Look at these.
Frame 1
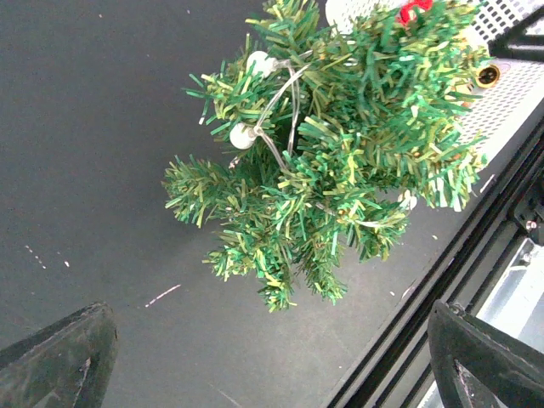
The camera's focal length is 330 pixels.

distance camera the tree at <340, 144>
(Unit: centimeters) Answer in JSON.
{"answer_cm": 18.4}

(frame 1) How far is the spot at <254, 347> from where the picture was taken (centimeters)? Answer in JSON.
{"answer_cm": 37.5}

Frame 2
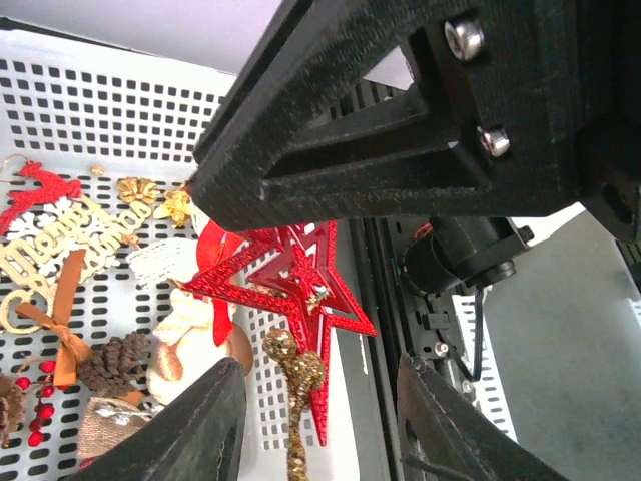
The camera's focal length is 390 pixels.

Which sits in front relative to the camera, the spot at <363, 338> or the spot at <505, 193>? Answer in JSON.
{"answer": "spot at <505, 193>"}

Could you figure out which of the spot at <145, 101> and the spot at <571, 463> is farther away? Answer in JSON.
{"answer": "spot at <571, 463>"}

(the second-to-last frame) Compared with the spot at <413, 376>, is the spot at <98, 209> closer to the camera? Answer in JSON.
{"answer": true}

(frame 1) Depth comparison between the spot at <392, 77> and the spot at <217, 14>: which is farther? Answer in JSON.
{"answer": "spot at <217, 14>"}

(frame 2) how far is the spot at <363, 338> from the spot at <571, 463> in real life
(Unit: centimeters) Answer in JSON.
{"answer_cm": 28.5}

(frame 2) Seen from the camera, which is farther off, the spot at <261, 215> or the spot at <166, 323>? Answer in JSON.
{"answer": "spot at <166, 323>"}

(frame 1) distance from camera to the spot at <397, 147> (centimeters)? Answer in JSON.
{"answer_cm": 17.5}

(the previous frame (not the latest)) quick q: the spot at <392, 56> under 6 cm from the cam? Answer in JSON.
{"answer": false}

